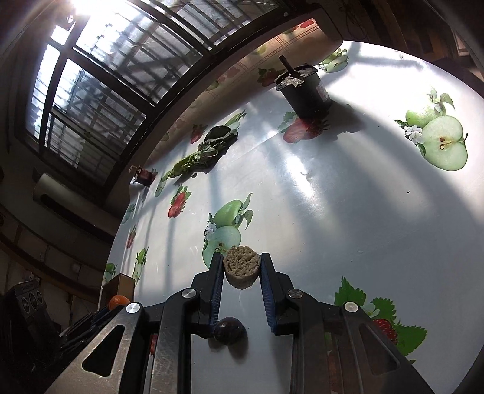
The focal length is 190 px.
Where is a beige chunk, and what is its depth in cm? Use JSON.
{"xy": [241, 262], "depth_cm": 11.2}
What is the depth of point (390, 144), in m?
0.121
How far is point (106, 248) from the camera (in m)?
1.695
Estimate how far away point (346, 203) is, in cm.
13.4
